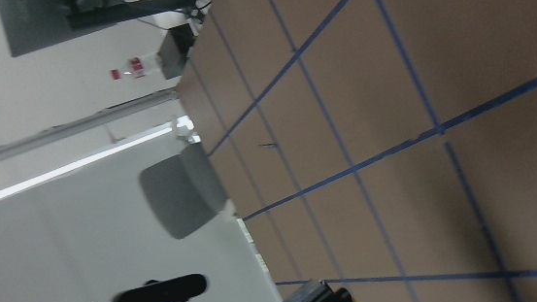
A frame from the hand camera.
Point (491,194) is 0.000 m above the work surface.
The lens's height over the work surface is 0.493 m.
